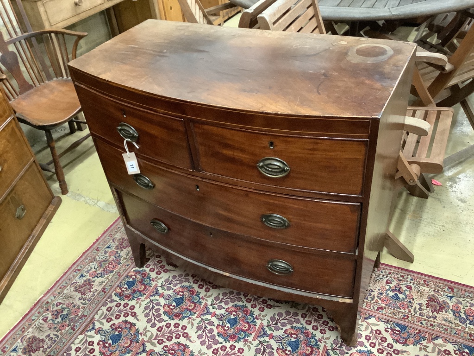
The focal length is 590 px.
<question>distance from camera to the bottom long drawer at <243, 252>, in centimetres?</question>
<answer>209.4 cm</answer>
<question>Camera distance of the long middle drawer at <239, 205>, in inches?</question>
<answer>75.6 in</answer>
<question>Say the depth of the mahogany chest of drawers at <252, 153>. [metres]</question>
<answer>1.757 m</answer>
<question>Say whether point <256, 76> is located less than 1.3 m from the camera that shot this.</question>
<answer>no</answer>
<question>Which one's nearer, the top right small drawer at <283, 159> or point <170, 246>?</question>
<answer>the top right small drawer at <283, 159></answer>
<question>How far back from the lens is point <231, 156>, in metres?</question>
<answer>1.796 m</answer>
